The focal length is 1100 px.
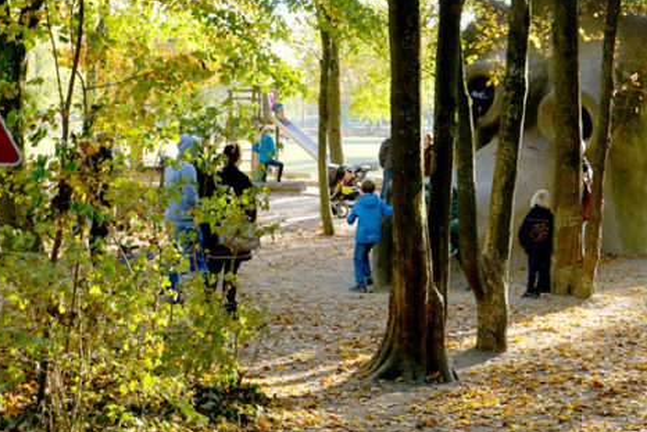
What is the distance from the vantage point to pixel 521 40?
10.2 metres

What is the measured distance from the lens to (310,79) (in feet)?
135

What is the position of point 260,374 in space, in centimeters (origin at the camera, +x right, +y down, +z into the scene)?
(-50, 127, 906)

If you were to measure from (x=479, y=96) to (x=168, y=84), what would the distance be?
12013mm

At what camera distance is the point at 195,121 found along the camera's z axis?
20.6ft

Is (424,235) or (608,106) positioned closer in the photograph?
(424,235)

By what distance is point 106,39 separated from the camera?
6.22m

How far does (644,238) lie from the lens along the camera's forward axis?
56.5 ft

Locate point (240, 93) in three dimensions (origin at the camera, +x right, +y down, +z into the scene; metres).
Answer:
(-2.60, -3.87, 34.84)

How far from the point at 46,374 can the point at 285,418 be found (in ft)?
5.84

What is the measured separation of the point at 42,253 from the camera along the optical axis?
6.39m

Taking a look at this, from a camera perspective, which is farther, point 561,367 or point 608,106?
point 608,106

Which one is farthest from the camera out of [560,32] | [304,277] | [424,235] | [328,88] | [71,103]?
[328,88]

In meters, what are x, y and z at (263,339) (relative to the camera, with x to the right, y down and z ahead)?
(-0.55, 1.15, 10.46)

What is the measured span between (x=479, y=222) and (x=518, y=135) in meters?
4.45

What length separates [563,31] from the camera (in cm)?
1172

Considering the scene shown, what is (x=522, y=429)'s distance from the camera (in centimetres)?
749

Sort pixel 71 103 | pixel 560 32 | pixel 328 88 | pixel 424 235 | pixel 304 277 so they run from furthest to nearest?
pixel 328 88
pixel 304 277
pixel 560 32
pixel 424 235
pixel 71 103

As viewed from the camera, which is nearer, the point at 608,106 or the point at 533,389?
the point at 533,389

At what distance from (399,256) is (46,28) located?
3.34m

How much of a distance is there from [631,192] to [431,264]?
9.25 meters

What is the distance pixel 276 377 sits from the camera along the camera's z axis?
29.5 ft

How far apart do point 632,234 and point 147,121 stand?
1254 cm
